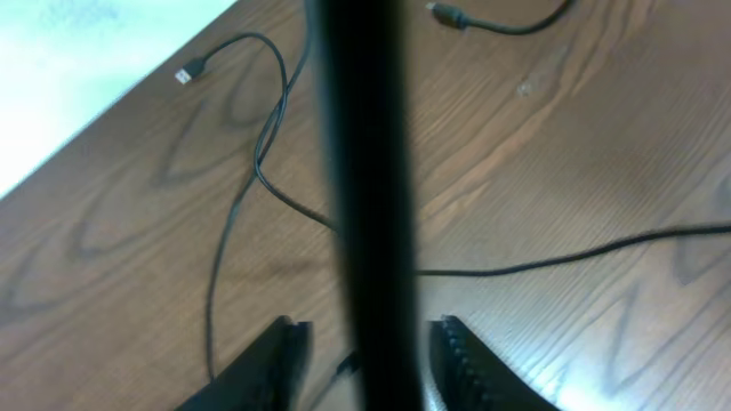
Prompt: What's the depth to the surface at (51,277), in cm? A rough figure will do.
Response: 37 centimetres

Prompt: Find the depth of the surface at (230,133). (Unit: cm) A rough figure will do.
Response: 40 centimetres

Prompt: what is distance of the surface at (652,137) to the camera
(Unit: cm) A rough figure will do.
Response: 41 centimetres

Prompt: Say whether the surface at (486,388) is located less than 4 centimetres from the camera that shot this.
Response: nope

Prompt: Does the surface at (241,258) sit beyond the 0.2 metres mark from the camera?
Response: yep

